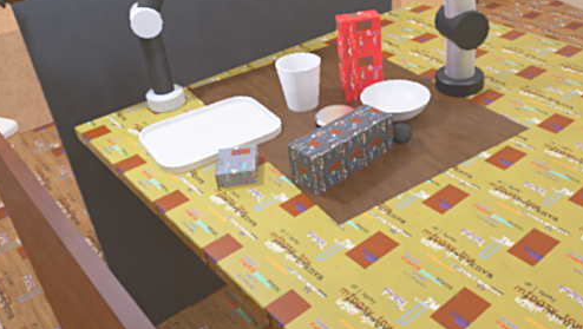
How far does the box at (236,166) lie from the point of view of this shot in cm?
103.3 cm
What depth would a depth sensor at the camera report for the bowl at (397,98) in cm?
121.0 cm
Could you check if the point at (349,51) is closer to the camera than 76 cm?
no
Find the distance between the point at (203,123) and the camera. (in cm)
123.1 cm
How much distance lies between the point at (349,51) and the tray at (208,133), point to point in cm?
33.2 cm
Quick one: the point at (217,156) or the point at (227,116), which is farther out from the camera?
the point at (227,116)
